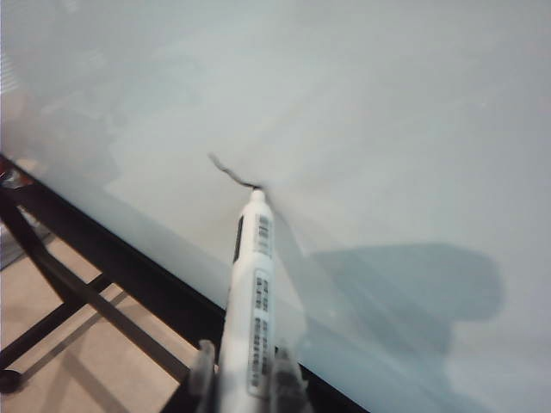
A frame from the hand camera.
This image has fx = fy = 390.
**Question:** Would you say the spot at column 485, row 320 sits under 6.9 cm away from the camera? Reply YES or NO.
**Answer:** NO

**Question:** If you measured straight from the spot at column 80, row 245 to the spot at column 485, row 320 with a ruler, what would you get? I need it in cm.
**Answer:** 40.6 cm

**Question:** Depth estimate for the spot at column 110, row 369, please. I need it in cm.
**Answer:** 108.3 cm

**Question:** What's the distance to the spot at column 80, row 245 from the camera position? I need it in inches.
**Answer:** 17.0 in

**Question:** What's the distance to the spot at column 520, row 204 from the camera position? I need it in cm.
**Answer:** 12.9 cm

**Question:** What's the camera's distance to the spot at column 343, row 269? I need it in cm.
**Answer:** 20.8 cm

